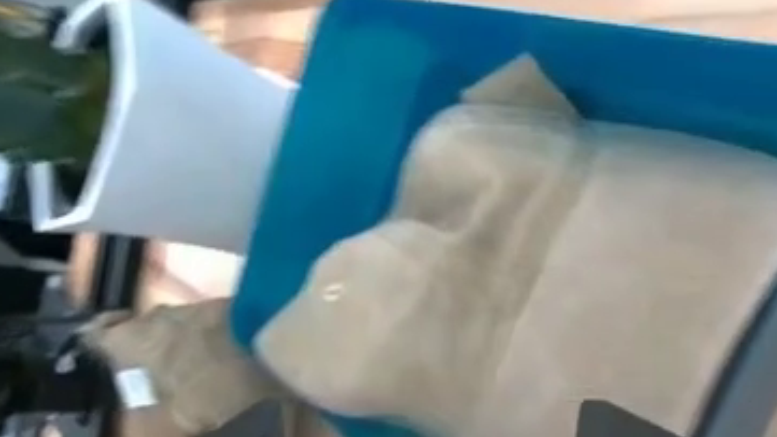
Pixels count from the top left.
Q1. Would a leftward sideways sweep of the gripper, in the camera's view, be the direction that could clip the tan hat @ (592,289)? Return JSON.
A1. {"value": "no"}

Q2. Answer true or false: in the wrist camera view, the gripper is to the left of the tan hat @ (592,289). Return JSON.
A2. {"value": "true"}

